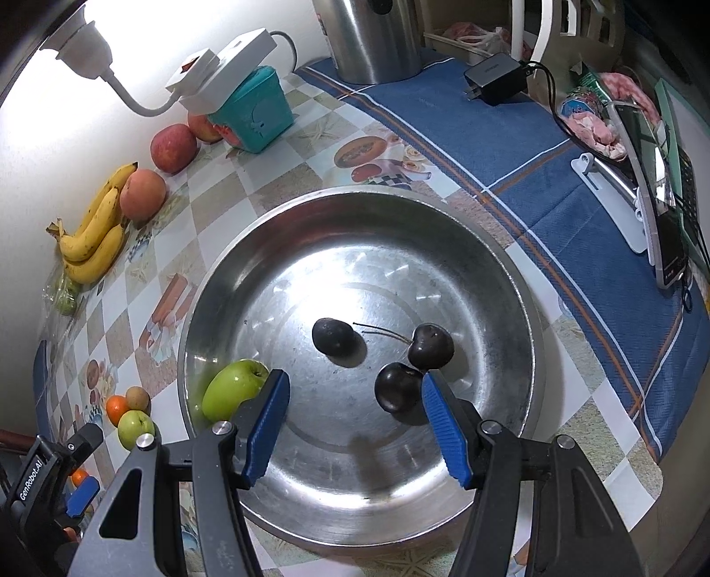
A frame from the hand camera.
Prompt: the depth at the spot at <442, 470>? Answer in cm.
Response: 13.8 cm from the camera.

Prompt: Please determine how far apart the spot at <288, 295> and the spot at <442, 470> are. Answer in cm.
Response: Roughly 16.1 cm in a straight line.

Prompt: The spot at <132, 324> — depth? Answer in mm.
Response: Roughly 237 mm from the viewpoint.

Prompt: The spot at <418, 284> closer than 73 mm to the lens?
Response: No.

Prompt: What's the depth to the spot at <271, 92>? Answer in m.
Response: Roughly 0.214 m from the viewpoint.

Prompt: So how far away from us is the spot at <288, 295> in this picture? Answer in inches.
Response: Depth: 7.8 in.

